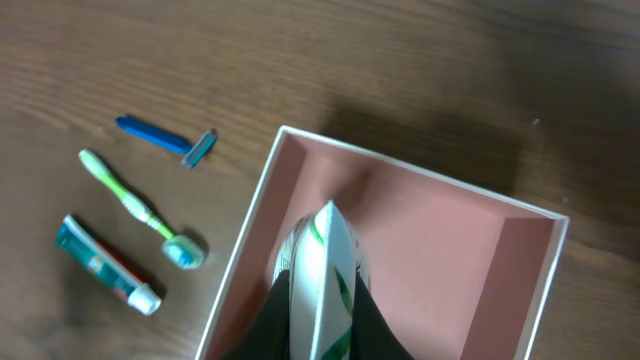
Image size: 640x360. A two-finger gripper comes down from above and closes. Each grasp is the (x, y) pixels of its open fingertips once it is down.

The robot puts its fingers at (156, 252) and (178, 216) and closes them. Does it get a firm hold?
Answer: No

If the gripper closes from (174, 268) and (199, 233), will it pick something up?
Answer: Yes

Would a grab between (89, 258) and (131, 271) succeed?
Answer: No

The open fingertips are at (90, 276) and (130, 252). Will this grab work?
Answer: Yes

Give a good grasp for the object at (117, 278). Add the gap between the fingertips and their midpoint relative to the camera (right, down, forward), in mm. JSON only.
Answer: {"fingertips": [[97, 281], [121, 245]], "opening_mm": 44, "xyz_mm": [-214, 88, 331]}

